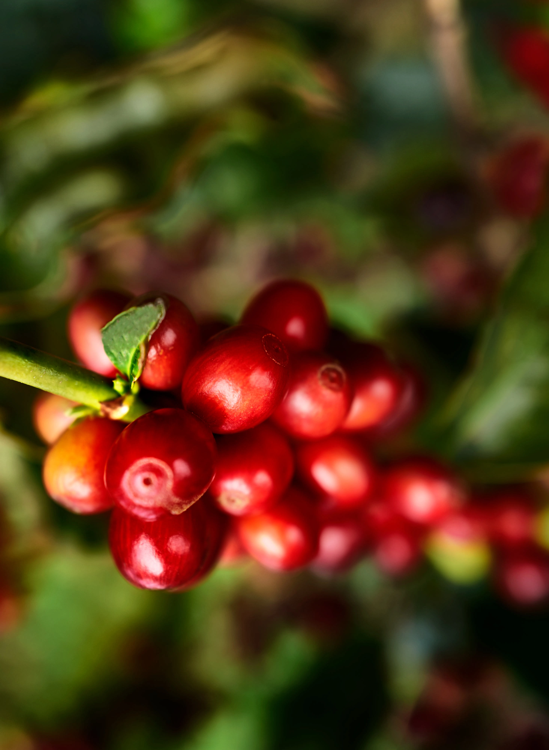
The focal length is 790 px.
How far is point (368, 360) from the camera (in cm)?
12.3
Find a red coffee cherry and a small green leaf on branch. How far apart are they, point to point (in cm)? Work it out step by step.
Red coffee cherry: at (167, 547), depth ~ 10.1 cm
Small green leaf on branch: at (132, 337), depth ~ 10.0 cm
Gap across the image ~ 2.7 cm
Depth gap = 10.1 - 10.0 = 0.1 cm
Distance = sqrt(gap across the image**2 + depth gap**2) = sqrt(2.7**2 + 0.1**2) = 2.7 cm
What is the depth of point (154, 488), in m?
0.10
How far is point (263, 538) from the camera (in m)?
0.12
